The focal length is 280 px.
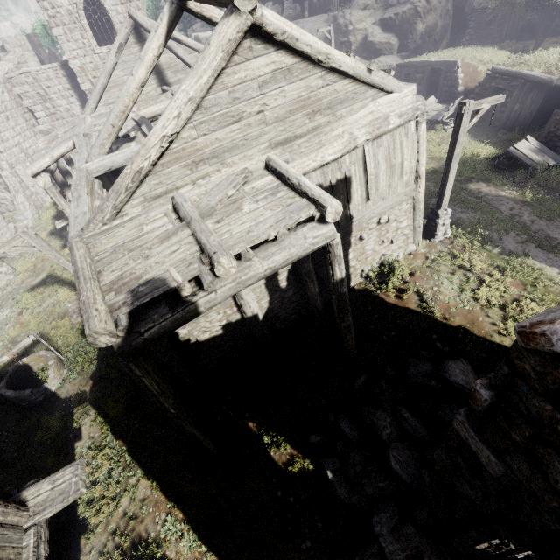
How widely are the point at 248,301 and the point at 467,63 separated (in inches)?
882

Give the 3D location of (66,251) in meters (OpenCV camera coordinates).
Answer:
(-12.56, -1.68, 16.50)

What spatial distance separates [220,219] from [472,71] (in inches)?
890

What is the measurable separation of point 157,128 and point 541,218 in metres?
14.2

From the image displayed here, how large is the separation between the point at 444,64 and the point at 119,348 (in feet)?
82.5

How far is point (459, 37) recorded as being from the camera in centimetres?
2673

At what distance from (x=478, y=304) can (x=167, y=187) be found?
986cm

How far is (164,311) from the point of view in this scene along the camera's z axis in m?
4.76

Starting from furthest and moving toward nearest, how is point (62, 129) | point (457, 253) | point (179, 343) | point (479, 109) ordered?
point (62, 129)
point (457, 253)
point (479, 109)
point (179, 343)

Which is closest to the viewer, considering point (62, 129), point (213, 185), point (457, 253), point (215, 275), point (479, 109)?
point (215, 275)

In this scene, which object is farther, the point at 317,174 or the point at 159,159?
the point at 317,174

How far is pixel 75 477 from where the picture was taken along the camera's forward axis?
160 inches

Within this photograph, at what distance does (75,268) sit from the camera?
16.8ft

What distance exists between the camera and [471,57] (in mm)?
18672

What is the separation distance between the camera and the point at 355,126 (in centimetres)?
711

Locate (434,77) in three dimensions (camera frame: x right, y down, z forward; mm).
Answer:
(12177, -15972, 22078)

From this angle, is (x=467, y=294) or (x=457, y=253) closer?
(x=467, y=294)

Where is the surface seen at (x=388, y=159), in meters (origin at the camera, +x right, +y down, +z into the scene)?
(3.14, -3.50, 8.15)

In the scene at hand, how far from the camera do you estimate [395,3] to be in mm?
24516

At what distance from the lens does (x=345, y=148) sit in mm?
7160

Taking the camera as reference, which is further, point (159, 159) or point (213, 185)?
point (213, 185)

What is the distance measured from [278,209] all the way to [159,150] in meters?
2.47

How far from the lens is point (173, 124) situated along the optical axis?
200 inches
